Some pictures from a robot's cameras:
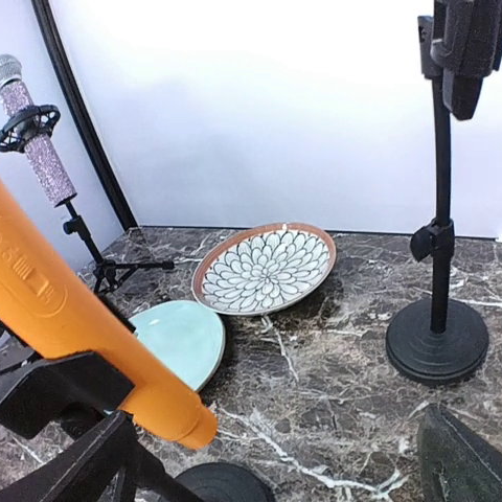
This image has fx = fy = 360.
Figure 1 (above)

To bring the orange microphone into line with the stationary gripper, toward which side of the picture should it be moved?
right
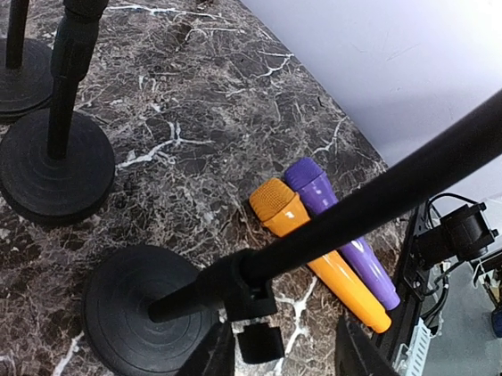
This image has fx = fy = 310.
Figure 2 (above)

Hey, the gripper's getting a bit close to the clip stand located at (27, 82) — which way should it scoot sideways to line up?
left
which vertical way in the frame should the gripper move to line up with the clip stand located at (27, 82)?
up
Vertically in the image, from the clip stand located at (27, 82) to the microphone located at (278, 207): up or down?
down
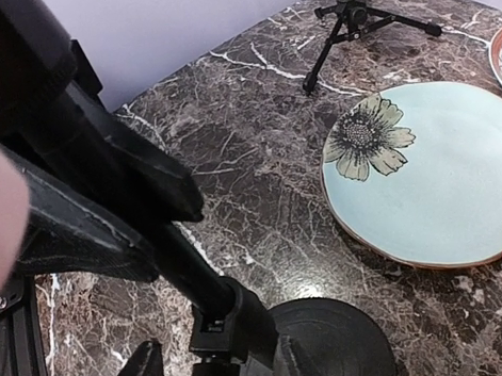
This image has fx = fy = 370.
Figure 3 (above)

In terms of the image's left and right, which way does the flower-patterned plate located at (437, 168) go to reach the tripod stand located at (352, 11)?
left
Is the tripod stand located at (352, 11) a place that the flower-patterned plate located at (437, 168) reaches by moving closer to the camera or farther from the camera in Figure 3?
farther
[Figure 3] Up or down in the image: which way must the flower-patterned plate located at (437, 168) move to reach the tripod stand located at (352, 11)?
up
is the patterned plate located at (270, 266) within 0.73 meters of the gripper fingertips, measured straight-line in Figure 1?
yes
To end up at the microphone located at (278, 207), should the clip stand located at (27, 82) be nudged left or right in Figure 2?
right
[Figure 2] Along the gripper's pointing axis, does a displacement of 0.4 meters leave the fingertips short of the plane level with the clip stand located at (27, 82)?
no
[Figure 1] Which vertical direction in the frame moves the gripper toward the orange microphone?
up
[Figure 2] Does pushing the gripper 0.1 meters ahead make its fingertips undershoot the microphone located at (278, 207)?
yes
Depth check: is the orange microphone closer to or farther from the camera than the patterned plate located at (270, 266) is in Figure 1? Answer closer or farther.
closer
